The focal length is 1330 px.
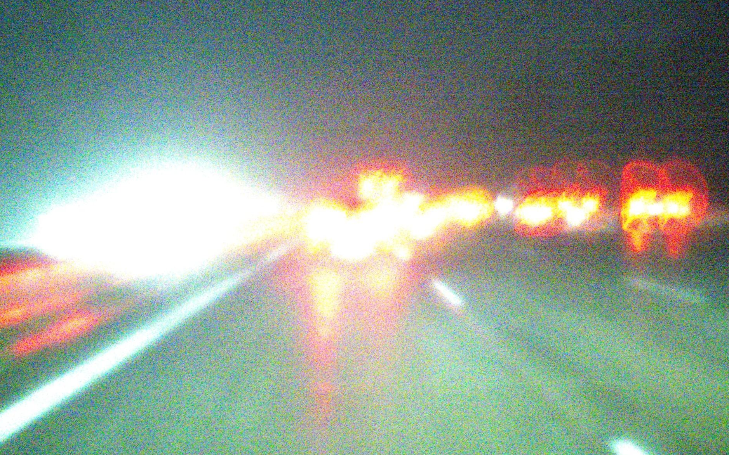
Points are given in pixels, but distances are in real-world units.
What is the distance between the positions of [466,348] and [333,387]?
3083mm

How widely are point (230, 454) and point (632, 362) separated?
5.90 metres

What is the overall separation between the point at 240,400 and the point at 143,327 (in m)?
5.30

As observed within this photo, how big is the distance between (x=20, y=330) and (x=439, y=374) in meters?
4.84

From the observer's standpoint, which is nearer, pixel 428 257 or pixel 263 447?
pixel 263 447

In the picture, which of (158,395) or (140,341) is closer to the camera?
(158,395)

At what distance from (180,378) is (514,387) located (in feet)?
9.53

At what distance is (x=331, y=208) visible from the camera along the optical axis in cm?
2909

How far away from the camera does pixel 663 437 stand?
8.58m

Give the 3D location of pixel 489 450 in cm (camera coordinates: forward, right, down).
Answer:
(826, 78, 138)

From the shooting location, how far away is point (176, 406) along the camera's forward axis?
999 centimetres

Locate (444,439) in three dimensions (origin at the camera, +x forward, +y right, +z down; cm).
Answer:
(850, 51, 134)

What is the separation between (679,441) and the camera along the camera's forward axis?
852cm

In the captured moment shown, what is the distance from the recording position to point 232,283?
967 inches

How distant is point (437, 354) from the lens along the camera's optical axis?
43.9ft

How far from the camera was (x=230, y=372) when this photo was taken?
38.8 ft

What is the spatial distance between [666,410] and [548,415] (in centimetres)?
88

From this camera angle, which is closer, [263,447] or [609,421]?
[263,447]

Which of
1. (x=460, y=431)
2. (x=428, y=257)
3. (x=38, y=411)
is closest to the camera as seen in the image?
(x=460, y=431)

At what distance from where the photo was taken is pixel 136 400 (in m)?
10.2

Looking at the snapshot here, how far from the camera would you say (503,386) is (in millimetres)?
11021

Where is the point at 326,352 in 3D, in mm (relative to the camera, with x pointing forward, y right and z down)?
(13185, -375, 1230)

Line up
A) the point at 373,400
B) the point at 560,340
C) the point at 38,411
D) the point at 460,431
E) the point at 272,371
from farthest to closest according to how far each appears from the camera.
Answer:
1. the point at 560,340
2. the point at 272,371
3. the point at 373,400
4. the point at 38,411
5. the point at 460,431
